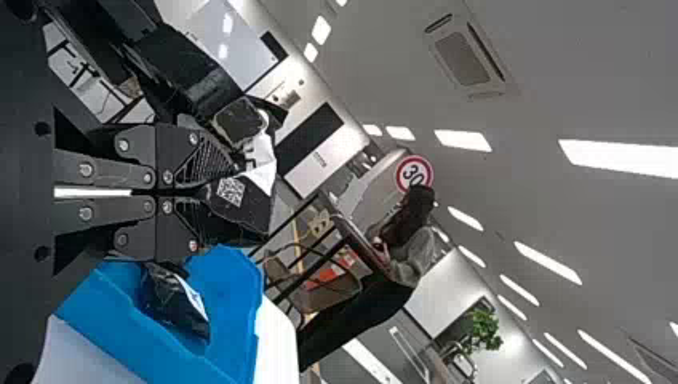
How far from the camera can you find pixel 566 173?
10.065 feet

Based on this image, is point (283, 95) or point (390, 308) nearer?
point (390, 308)

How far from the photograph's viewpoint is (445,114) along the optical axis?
13.359 ft

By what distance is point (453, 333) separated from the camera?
6.812 metres

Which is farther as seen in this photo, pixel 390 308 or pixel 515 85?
pixel 515 85

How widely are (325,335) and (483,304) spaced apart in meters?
5.962

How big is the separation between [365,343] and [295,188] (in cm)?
358.7

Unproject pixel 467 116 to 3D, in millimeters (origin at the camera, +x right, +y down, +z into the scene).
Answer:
(1332, -803, 3722)

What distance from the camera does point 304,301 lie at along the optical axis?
207.9 centimetres

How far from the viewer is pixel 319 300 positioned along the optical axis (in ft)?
6.871

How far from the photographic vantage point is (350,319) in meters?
1.968

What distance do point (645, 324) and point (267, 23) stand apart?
6978 mm

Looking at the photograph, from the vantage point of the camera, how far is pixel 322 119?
681.7 centimetres

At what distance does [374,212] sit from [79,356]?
467.0 cm

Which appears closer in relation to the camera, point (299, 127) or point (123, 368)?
point (123, 368)

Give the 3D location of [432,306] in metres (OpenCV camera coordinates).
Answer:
(1.761, 2.297, 6.871)

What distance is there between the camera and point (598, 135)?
8.073ft
